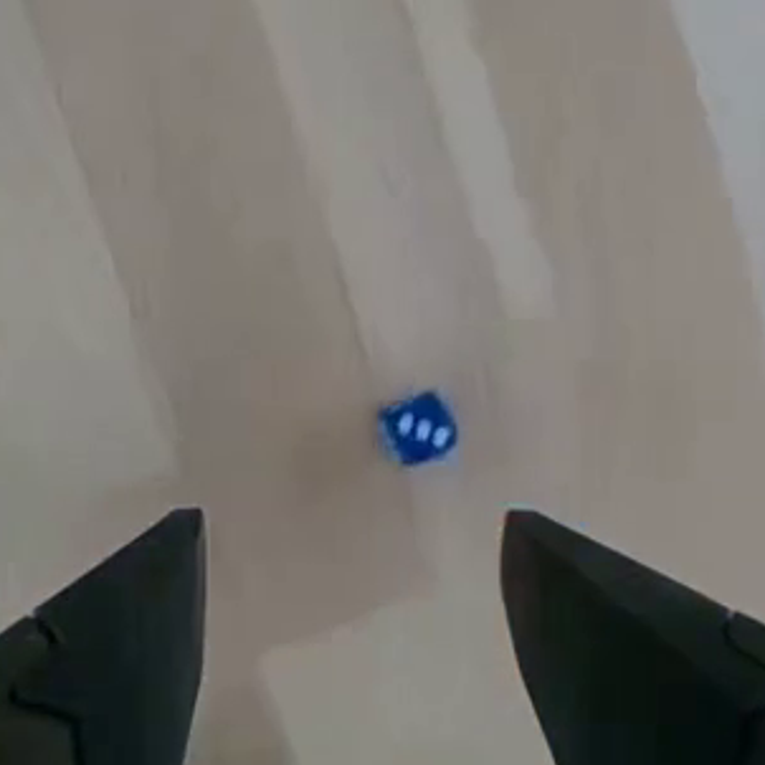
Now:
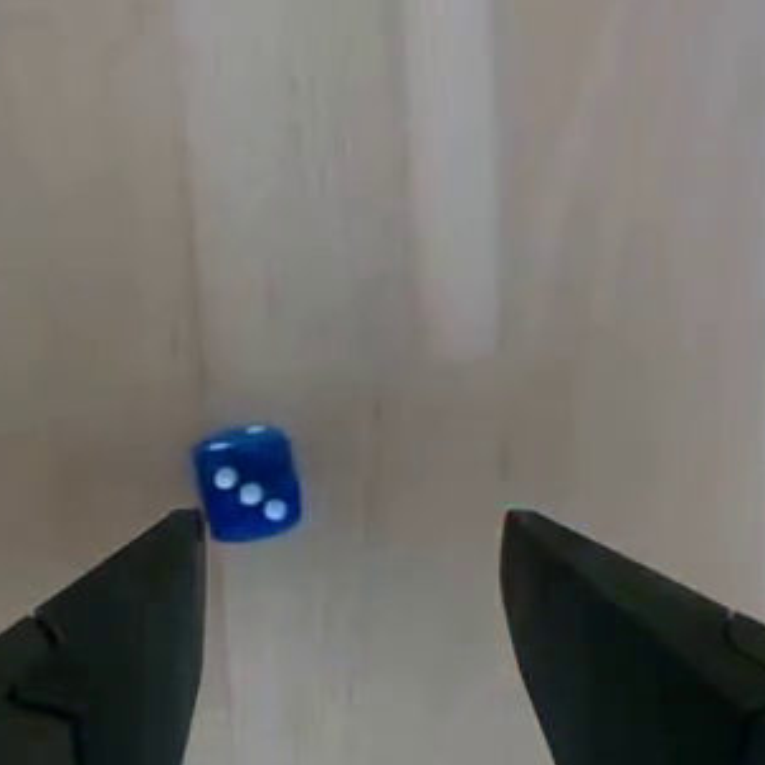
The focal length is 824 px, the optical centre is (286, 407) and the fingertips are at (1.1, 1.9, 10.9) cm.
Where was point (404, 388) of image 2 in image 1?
[501, 348]
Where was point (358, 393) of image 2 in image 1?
[472, 356]
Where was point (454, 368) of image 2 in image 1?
[531, 326]
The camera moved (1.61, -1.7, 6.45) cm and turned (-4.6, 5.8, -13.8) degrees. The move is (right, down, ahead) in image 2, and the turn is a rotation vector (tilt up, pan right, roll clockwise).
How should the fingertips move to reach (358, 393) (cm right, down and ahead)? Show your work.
Same point in image 1: (472, 356)
Lens distortion: small
Without the rotation = (472, 356) rotated by (4.6, -5.8, 13.8) degrees = (402, 327)
Disparity in y = 327 - 393 = -66 px
Pixels from centre = 327 - 407 = -80 px
Depth = (focal length · move down - pixels from centre · move ahead) / disparity = (824 · (-1.7) - (-80) · 6.45) / (-66) = (-1400.8 - (-516)) / (-66) = -884.8 / (-66) = 13.4 cm
Right of the camera = (x - centre x) · depth / focal length = (358 - 286) · 13.4 / 824 = 1.2 cm
Down from the camera = (y - centre y) · depth / focal length = (393 - 407) · 13.4 / 824 = -0.2 cm
From the fingertips = (right, down, depth) - fingertips = (1.2, -0.2, 13.4) - (1.1, 1.9, 10.9) = (0.1, -2.1, 2.5) cm
Would the fingertips close on that exact spot? no
